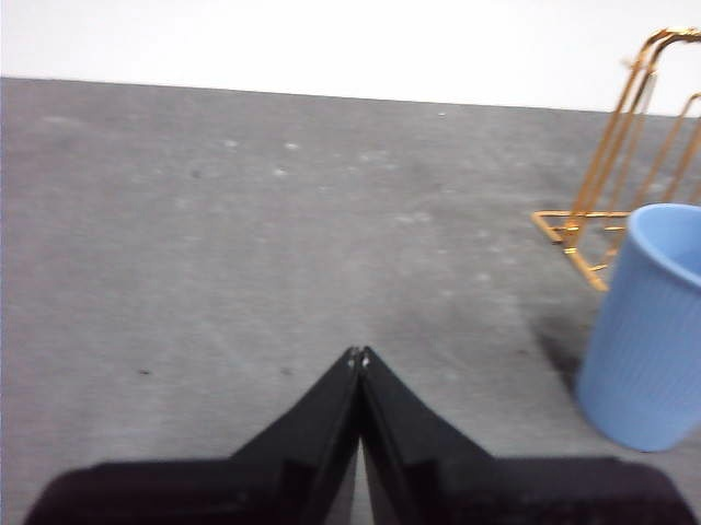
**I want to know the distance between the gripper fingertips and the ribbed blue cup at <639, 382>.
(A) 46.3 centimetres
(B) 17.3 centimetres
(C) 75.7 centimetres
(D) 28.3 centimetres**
(B)

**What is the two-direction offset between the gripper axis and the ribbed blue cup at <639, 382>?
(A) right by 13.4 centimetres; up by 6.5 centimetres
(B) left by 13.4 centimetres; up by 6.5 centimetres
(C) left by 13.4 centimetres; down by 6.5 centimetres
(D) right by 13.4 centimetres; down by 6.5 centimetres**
(D)

